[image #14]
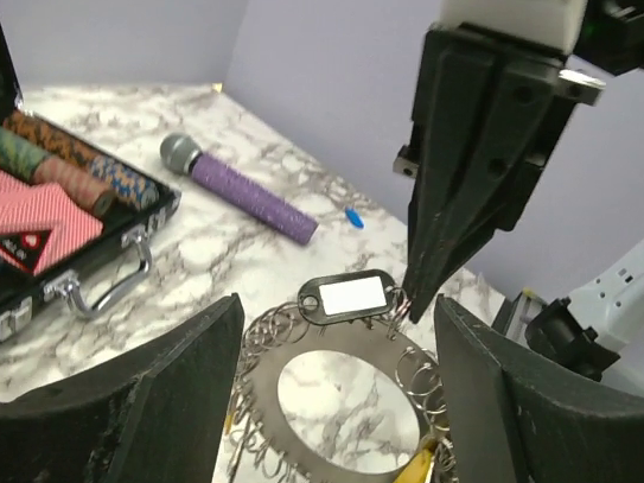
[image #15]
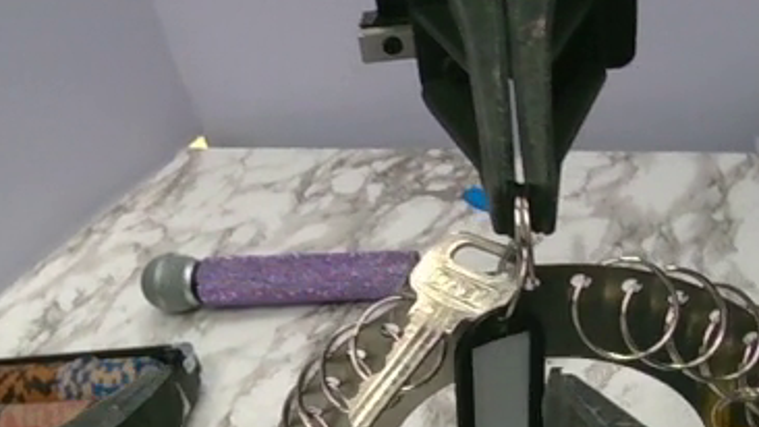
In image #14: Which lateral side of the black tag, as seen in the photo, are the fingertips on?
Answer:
Right
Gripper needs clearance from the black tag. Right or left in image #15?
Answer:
Left
